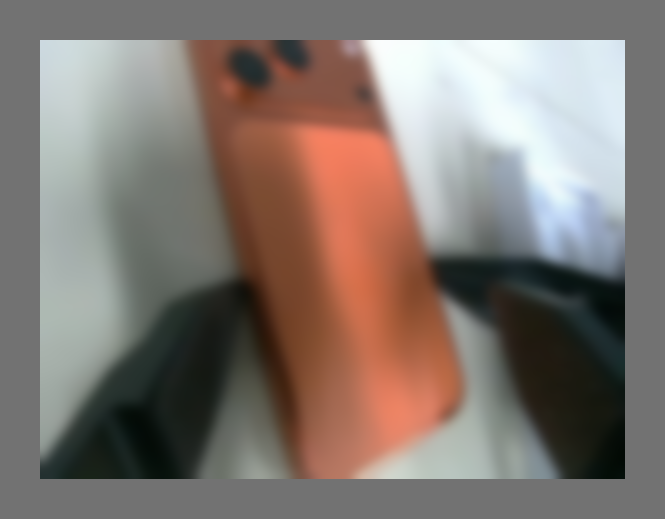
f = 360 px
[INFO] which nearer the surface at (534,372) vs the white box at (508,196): the surface at (534,372)
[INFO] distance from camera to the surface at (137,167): 9.2 centimetres
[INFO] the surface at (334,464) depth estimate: 8.5 centimetres
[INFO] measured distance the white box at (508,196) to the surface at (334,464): 15.3 centimetres
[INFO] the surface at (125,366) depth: 6.2 centimetres
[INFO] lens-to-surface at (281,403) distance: 8.4 centimetres
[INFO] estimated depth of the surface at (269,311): 8.7 centimetres
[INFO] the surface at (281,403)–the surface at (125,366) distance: 3.6 centimetres
